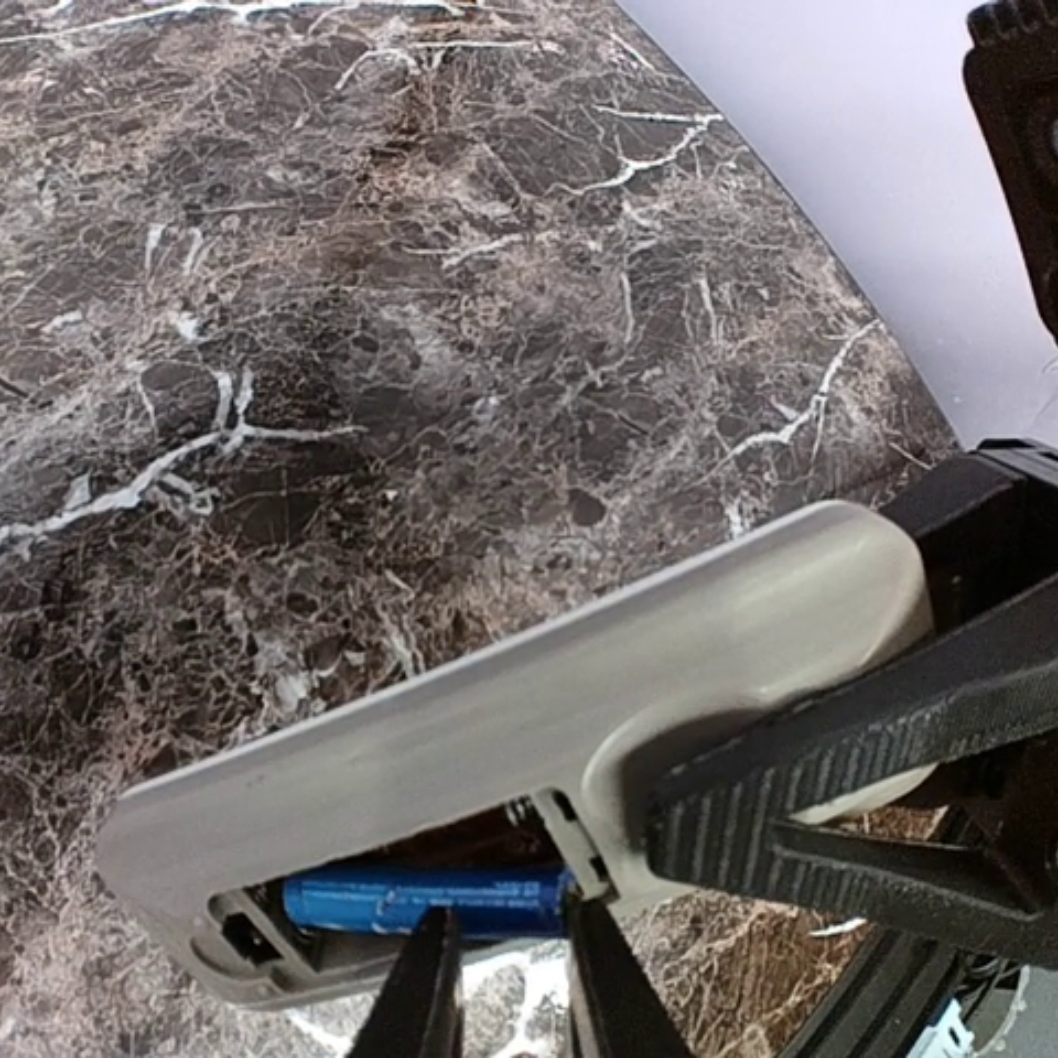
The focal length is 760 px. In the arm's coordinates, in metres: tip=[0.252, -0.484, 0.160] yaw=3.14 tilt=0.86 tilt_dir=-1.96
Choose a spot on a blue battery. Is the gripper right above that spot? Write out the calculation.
Blue battery: at (503, 904)
Where the gripper would land: (515, 932)
Error right in the picture ≈ -0.002 m
Error up in the picture ≈ 0.004 m
Picture right, in the arm's axes = (cos(yaw), sin(yaw)) = (cos(3.14), sin(3.14)) = (-1.000, 0.002)
Picture up, in the arm's axes = (-sin(yaw), cos(yaw)) = (-0.002, -1.000)
Move = error right * picture right + error up * picture up = -0.002 * (-1.000, 0.002) + 0.004 * (-0.002, -1.000) = (0.002, -0.004) m
New position = tip + move = (0.252, -0.484) + (0.002, -0.004) = (0.254, -0.488) m
Distance to move = sqrt(0.002^2 + (-0.004)^2) = 0.004 m
Lined up (within 0.02 m)? 0.004 < 0.02, so yes
